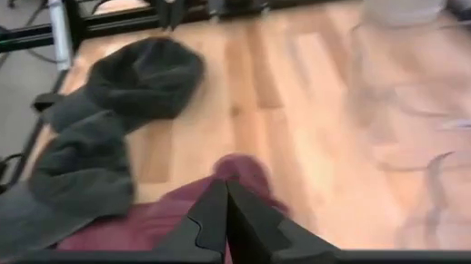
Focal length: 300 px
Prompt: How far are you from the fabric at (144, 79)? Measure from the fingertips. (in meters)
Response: Roughly 0.396 m.

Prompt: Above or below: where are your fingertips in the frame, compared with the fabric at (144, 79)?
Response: Below.

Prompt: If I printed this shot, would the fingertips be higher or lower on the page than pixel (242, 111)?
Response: Lower.

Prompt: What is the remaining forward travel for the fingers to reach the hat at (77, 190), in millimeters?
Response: Roughly 175 mm.

